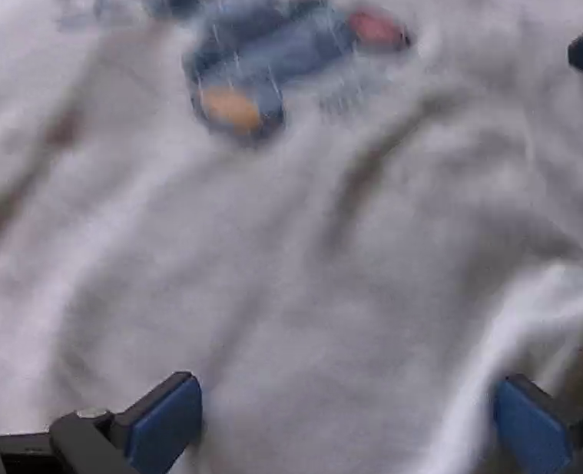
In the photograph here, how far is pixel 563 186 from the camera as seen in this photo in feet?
0.651

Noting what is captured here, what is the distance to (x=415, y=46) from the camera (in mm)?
239

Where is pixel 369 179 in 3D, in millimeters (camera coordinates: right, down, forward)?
(27, -20, 200)

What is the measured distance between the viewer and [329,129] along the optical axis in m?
0.212

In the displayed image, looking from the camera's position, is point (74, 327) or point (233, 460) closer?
point (233, 460)

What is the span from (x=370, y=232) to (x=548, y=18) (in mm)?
168

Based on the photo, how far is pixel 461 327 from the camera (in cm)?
17.0

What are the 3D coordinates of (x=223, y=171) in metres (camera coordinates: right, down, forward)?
(-0.025, -0.023, 0.204)

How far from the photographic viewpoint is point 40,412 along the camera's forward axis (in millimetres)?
158

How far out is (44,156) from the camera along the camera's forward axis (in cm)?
21.4

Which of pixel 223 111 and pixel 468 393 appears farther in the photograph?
pixel 223 111

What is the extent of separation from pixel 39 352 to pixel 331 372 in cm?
9.3

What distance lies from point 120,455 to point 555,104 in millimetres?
217

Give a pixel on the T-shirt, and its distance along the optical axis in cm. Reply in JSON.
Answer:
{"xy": [219, 222], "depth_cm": 19.3}

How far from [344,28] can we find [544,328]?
0.158 meters

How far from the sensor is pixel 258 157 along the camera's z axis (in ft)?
0.679

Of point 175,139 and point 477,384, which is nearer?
point 477,384

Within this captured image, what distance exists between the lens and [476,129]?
213 millimetres
